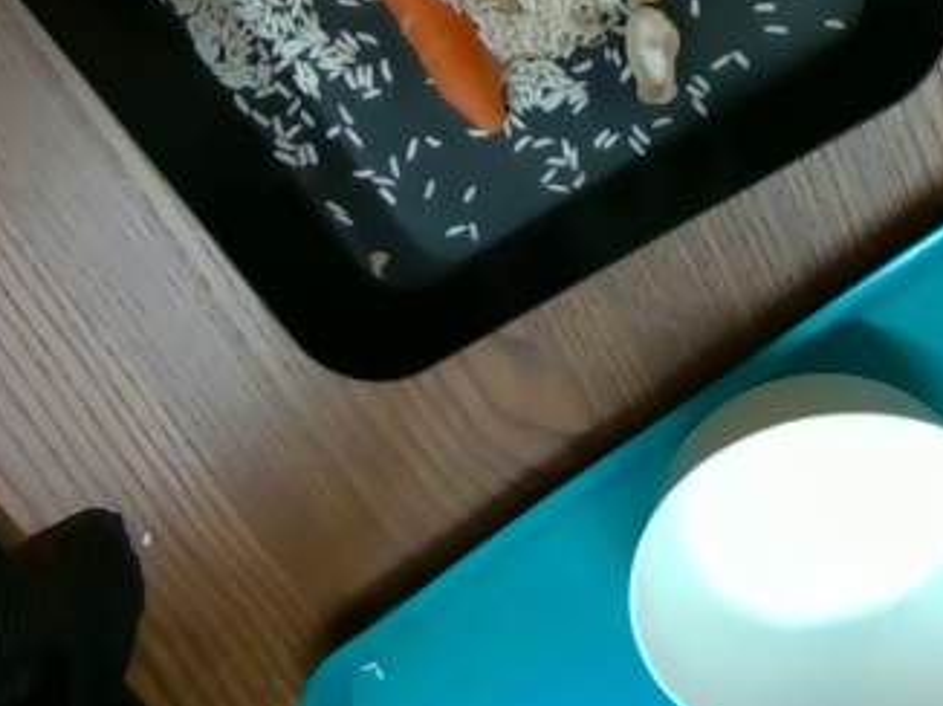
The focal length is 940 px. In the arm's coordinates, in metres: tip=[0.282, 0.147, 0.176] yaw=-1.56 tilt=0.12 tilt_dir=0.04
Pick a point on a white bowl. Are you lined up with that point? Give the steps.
White bowl: pixel (834, 574)
Where the gripper would land: (587, 137)
Error right in the picture ≈ 0.083 m
Error up in the picture ≈ -0.145 m
Picture right, in the arm's axes = (cos(yaw), sin(yaw)) = (cos(-1.56), sin(-1.56)) = (0.011, -1.000)
Picture up, in the arm's axes = (-sin(yaw), cos(yaw)) = (1.000, 0.011)
Move = error right × picture right + error up × picture up = 0.083 × (0.011, -1.000) + (-0.145) × (1.000, 0.011) = (-0.144, -0.085) m
Target = tip + move = (0.282, 0.147) + (-0.144, -0.085) = (0.138, 0.062) m
Length of the move = √((-0.144)² + (-0.085)²) = 0.167 m
Lined up (within 0.02 m)? 0.167 ≥ 0.02, so no
